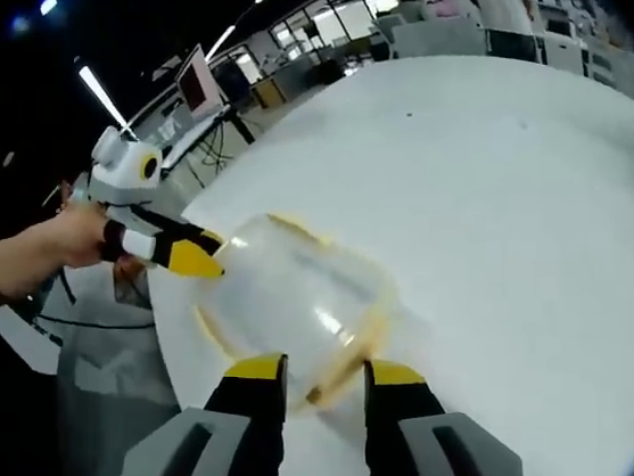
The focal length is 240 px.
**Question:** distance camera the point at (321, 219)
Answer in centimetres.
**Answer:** 30.8 centimetres.

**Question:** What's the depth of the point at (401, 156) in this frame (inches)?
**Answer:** 12.5 inches.

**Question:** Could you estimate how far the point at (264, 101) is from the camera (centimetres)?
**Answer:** 441.9 centimetres.

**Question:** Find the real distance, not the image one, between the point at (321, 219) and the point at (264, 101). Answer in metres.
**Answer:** 5.119 metres.

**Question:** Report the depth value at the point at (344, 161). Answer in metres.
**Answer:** 0.377 metres.

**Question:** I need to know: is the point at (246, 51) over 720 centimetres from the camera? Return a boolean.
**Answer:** False

